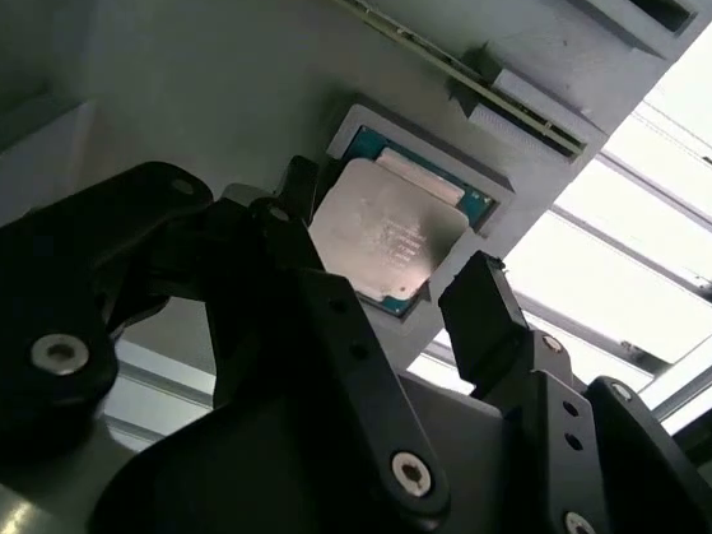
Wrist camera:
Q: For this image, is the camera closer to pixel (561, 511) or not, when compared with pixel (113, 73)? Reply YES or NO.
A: YES
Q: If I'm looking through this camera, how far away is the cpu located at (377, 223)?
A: Maybe 16 centimetres.
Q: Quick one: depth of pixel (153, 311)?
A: It's about 10 centimetres away.
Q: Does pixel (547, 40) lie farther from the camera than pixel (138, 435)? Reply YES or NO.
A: NO
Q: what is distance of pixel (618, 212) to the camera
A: About 18 centimetres from the camera.
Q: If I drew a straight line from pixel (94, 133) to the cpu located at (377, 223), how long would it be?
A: It comes to 9 centimetres.
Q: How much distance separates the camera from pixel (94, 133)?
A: Roughly 16 centimetres from the viewpoint.
